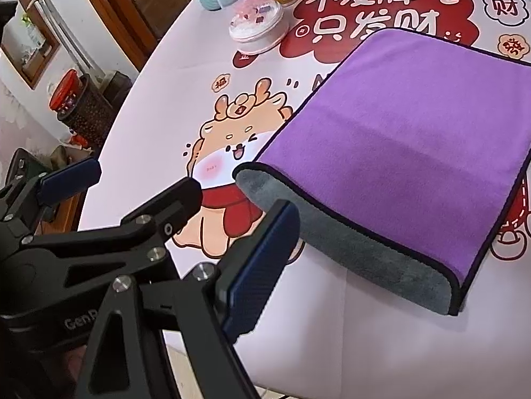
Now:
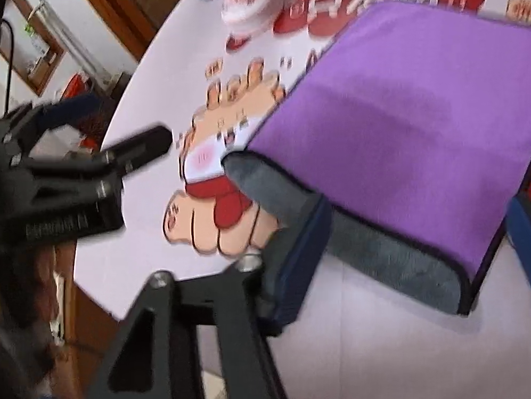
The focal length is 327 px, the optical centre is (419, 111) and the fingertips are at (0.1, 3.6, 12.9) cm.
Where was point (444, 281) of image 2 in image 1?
[437, 286]
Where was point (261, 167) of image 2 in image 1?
[271, 180]
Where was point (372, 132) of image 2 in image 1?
[373, 153]
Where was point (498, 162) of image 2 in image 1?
[485, 184]
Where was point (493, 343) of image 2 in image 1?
[478, 341]
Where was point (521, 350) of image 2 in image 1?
[501, 347]
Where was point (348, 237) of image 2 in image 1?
[351, 245]
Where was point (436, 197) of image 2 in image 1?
[430, 212]
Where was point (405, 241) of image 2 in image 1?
[401, 250]
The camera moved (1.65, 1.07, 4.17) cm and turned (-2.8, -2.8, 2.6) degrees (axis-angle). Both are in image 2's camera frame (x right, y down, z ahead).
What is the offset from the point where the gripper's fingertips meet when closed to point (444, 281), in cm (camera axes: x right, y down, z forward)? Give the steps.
Match in image 1: (437, 286)
Lens distortion: too large to triangulate
Estimated depth ≈ 23.5 cm
Right of the camera ≈ 2.0 cm
Down from the camera ≈ 13.5 cm
Offset = (right, down, depth) − fingertips = (2.0, 13.5, 23.5) − (0.1, 3.6, 12.9) = (1.9, 9.9, 10.6) cm
Would closing now pinch that exact spot? no
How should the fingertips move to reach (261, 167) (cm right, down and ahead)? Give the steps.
Match in image 1: (271, 180)
Lens distortion: noticeable, but triangulation still works here
With the camera's turn undone = (271, 180) rotated by (2.8, 2.8, -2.6) degrees = (294, 168)
Disparity in x = 294 − 261 = 33 px
Pixels from centre = 294 − 419 = -125 px
Depth = (focal length × move right − pixels from centre × move ahead) / disparity = (327 × 1.65 − (-125) × 4.17) / 33 = (539.55 − (-521.25)) / 33 = 1060.8 / 33 = 32.1 cm
Right of the camera ≈ -17.2 cm
Down from the camera ≈ 6.1 cm
Offset = (right, down, depth) − fingertips = (-17.2, 6.1, 32.1) − (0.1, 3.6, 12.9) = (-17.3, 2.5, 19.2) cm
Would closing now pinch that exact spot? no
